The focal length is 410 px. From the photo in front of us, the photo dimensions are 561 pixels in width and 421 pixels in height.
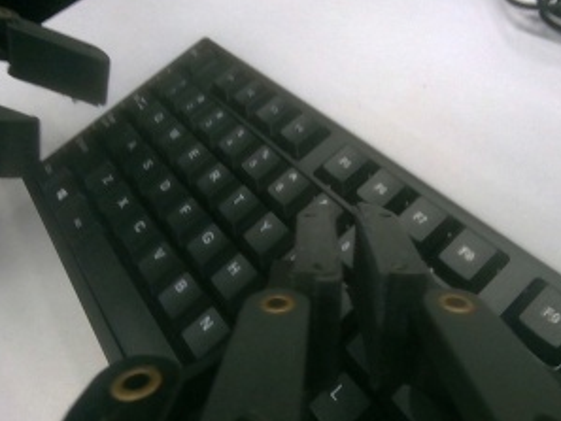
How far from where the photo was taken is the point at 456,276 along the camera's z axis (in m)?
0.124

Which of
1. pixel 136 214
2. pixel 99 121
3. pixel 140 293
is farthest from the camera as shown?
pixel 99 121

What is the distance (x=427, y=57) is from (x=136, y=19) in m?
0.223

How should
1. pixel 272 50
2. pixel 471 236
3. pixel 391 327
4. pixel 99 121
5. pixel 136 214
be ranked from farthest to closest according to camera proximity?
pixel 272 50, pixel 99 121, pixel 136 214, pixel 471 236, pixel 391 327

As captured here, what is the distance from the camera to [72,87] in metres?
0.187

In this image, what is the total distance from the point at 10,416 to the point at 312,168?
0.508ft

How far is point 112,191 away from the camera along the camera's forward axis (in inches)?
7.59

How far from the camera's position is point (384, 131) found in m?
0.191

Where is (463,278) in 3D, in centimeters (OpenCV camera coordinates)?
(5.6, 2.1, 12.2)

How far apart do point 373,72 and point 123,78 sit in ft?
0.543

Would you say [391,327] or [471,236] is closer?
[391,327]

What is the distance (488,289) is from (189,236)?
0.358 ft

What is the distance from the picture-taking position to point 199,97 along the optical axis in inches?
8.20

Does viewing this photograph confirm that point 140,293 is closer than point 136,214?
Yes

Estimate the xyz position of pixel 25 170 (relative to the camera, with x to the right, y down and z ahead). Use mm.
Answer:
(-87, -14, 145)

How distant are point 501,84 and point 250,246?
0.140 m

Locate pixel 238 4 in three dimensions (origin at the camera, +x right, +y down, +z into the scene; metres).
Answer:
(-0.029, -0.144, 0.288)

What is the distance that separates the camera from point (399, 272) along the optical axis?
0.070 meters

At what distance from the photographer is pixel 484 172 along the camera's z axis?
164 millimetres

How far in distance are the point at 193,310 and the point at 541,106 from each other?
169 mm

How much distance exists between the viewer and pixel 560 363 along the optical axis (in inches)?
4.11

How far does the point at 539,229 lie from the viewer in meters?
0.145

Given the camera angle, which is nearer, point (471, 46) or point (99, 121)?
point (471, 46)
